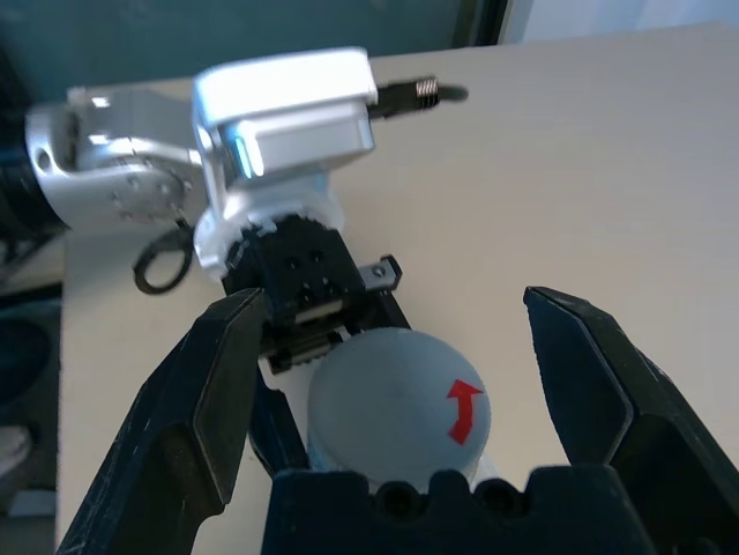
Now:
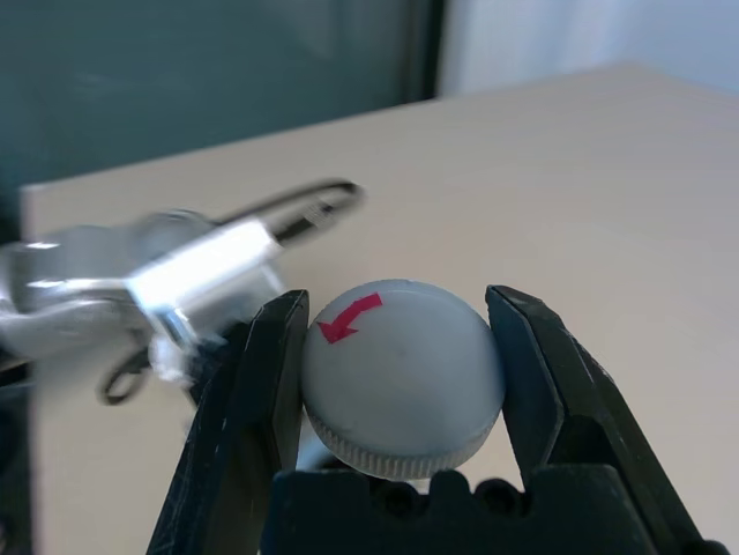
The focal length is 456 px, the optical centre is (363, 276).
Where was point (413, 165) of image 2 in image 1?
[451, 109]
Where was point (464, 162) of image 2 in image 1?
[505, 110]
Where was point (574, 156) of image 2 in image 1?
[622, 115]
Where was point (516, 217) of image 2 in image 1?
[557, 170]
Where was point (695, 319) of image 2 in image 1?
out of view
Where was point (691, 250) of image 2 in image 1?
out of view
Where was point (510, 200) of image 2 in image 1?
[552, 152]
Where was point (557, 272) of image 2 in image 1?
[596, 227]
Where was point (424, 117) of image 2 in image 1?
[465, 62]
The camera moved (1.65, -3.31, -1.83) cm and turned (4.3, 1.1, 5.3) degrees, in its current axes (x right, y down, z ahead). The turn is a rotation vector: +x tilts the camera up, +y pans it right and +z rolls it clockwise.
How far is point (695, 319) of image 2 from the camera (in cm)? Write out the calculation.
Match in image 1: out of view, so can't triangulate
Estimated depth ≈ 44.3 cm
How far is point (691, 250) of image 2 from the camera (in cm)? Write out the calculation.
Match in image 1: out of view, so can't triangulate
Estimated depth ≈ 52.6 cm
